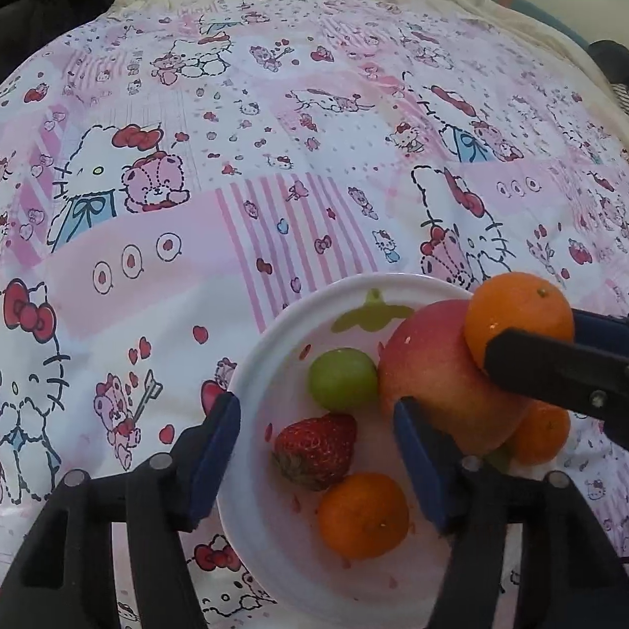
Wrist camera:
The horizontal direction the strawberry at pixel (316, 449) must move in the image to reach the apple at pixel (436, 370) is right.
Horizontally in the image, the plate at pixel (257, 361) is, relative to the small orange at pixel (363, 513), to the left.
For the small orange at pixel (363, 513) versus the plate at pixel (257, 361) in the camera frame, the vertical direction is down.
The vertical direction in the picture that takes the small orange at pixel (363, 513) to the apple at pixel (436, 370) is up.
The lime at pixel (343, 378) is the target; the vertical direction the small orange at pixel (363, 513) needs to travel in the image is up.
